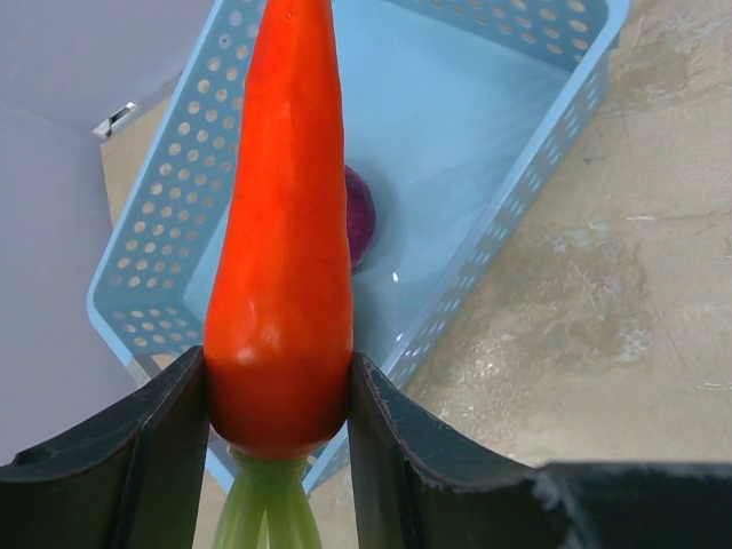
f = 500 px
Query: Camera-to-red veggie located at (277, 343) range in metres?
Result: 0.121 metres
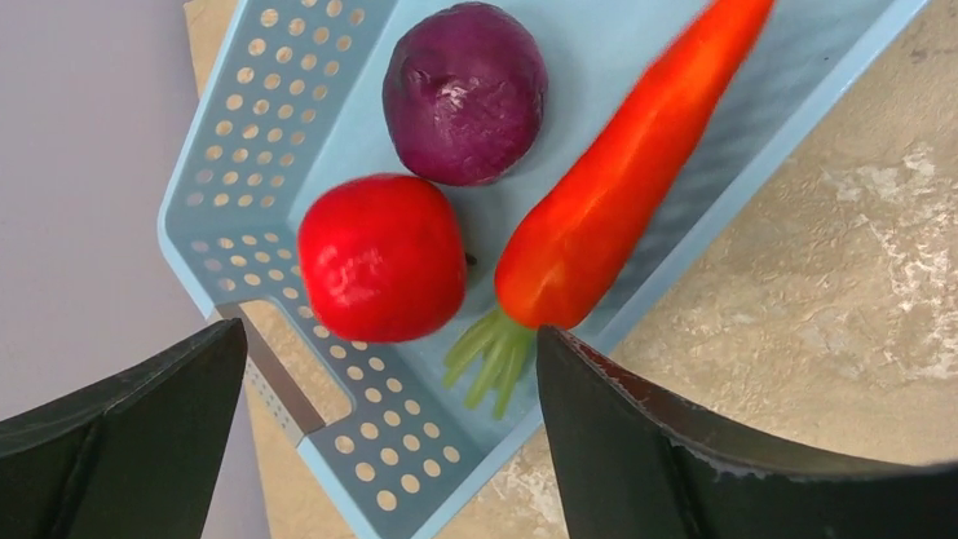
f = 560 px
Query: Camera-to-red veggie located at (579, 232) range in metres?
Result: 0.185 metres
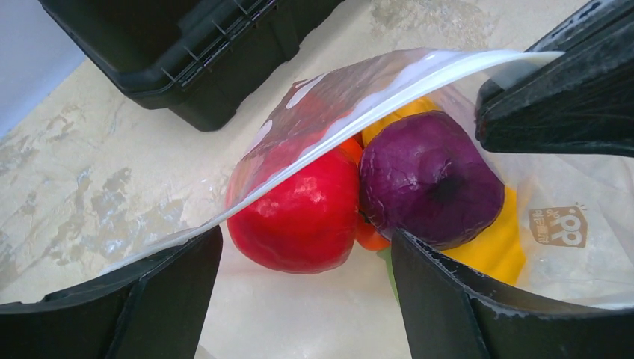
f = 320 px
Query: Camera-to-red fake food located at (294, 229) range in metres?
Result: 0.151 metres
